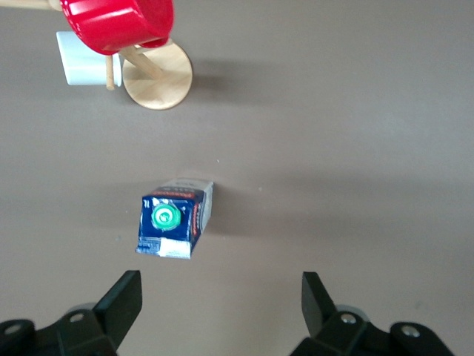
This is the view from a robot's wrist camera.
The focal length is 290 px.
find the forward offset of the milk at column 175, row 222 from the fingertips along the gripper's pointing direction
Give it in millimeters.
About 196 mm along the axis.
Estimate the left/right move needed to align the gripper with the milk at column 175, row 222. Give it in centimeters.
I'd say 7.1 cm left.
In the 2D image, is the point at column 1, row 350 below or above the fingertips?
In the 2D image, the point at column 1, row 350 is below the fingertips.
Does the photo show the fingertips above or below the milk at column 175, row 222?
The fingertips appear below the milk at column 175, row 222 in the photo.
